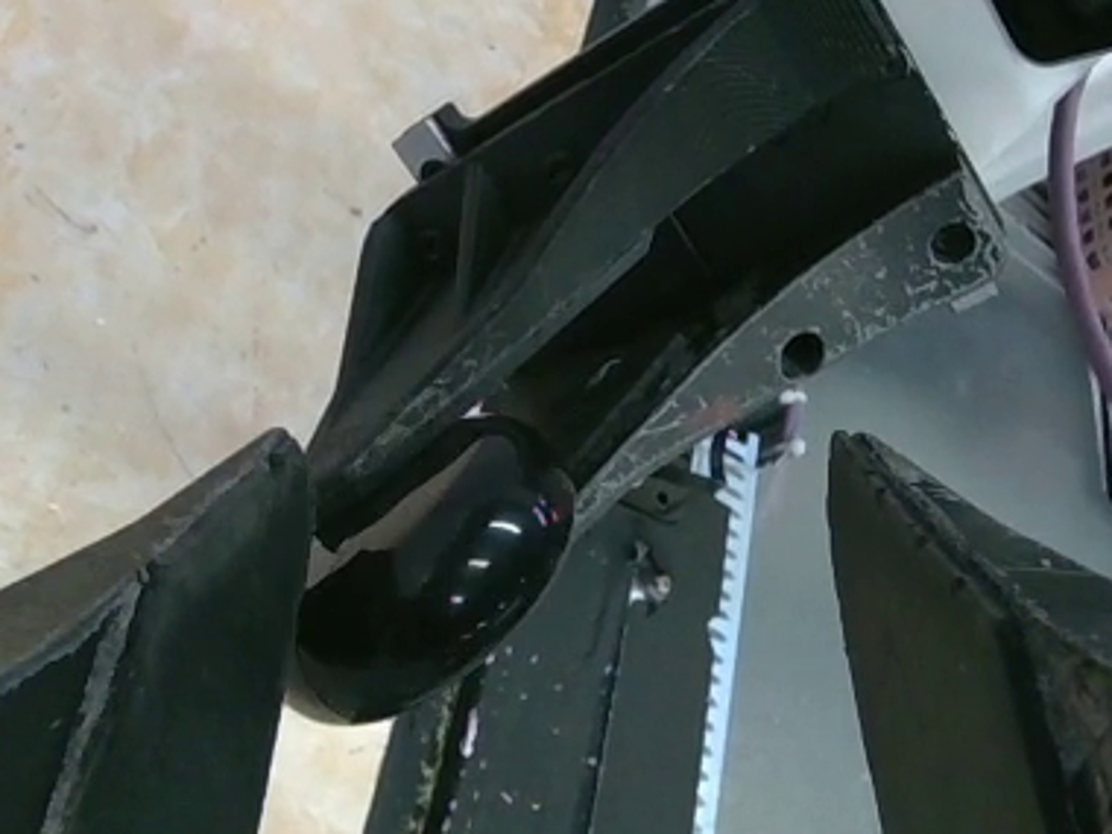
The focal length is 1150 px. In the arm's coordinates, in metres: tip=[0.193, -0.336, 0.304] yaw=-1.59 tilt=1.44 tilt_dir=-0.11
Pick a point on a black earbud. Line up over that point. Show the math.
Black earbud: pixel (463, 554)
Spot straight below the gripper: (535, 484)
Gap right in the picture ~ -0.010 m
Gap up in the picture ~ -0.011 m
Picture right, in the arm's axes = (cos(yaw), sin(yaw)) = (cos(-1.59), sin(-1.59)) = (-0.019, -1.000)
Picture up, in the arm's axes = (-sin(yaw), cos(yaw)) = (1.000, -0.019)
Move = gap right * picture right + gap up * picture up = -0.010 * (-0.019, -1.000) + (-0.011) * (1.000, -0.019) = (-0.011, 0.010) m
Goal = tip + move = (0.193, -0.336) + (-0.011, 0.010) = (0.182, -0.326) m
Length of the move = sqrt((-0.011)**2 + 0.010**2) = 0.015 m
Lined up already (within 0.02 m)? 0.015 < 0.02, so yes
